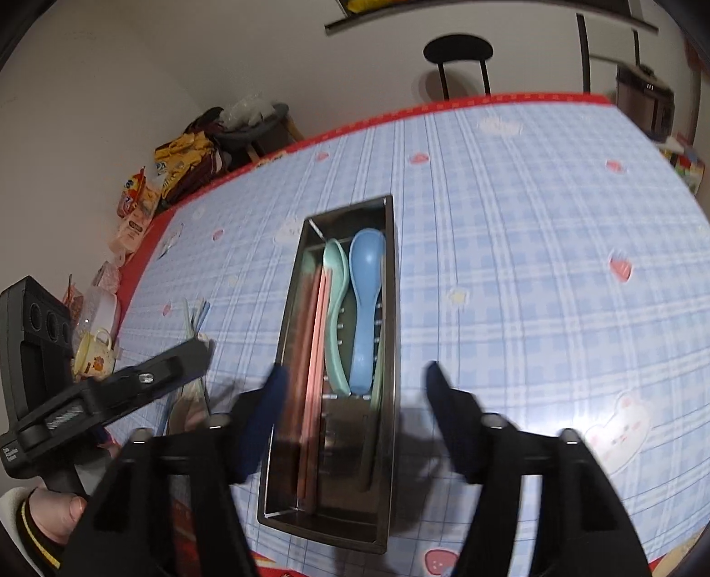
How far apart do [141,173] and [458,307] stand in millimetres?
1040

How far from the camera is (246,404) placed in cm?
8.2

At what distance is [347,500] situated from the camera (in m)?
0.165

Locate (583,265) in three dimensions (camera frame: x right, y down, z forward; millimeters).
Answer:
(196, -21, 180)

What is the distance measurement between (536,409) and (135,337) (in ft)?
2.033

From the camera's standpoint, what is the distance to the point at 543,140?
265 mm

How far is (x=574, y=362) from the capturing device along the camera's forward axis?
151 millimetres

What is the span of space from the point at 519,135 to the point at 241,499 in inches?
20.80

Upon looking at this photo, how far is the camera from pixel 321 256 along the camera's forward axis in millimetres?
283

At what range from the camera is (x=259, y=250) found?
14.33 inches

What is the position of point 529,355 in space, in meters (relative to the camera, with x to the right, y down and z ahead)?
(0.127, 0.048, 0.171)

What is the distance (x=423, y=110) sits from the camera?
1.319ft

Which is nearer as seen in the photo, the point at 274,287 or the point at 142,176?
the point at 274,287

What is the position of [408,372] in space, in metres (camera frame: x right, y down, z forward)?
(0.041, 0.064, 0.204)

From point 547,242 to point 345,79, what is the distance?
1.135m

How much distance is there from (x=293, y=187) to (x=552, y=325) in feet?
1.297

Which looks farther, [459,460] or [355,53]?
[355,53]

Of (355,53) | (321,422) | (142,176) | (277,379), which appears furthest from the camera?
(355,53)

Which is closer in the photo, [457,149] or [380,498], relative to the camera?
[380,498]

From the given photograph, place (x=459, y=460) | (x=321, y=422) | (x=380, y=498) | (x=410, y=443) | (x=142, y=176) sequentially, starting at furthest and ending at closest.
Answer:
(x=142, y=176)
(x=321, y=422)
(x=410, y=443)
(x=380, y=498)
(x=459, y=460)

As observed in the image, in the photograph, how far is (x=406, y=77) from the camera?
90.0cm

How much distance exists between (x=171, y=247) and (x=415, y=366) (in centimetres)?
58.6

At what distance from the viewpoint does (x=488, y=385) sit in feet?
0.571
